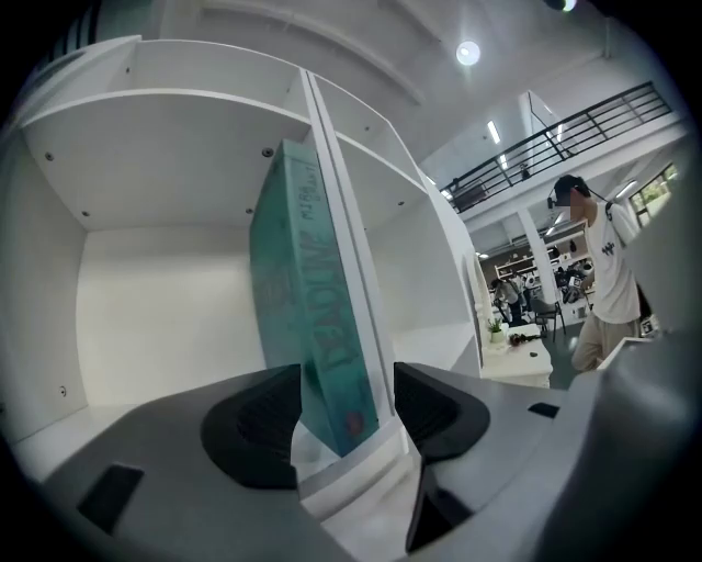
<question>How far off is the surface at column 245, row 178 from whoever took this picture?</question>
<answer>The camera sees the surface at column 245, row 178 at a depth of 19.4 cm.</answer>
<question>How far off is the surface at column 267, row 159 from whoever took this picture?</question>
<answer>The camera sees the surface at column 267, row 159 at a depth of 17.9 cm.</answer>
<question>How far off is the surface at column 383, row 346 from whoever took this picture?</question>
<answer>The camera sees the surface at column 383, row 346 at a depth of 12.4 cm.</answer>
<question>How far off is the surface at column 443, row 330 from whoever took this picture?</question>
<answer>The camera sees the surface at column 443, row 330 at a depth of 29.9 cm.</answer>
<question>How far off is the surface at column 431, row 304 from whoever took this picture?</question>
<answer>The camera sees the surface at column 431, row 304 at a depth of 35.1 cm.</answer>
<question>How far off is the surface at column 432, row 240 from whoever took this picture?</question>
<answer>The camera sees the surface at column 432, row 240 at a depth of 34.0 cm.</answer>
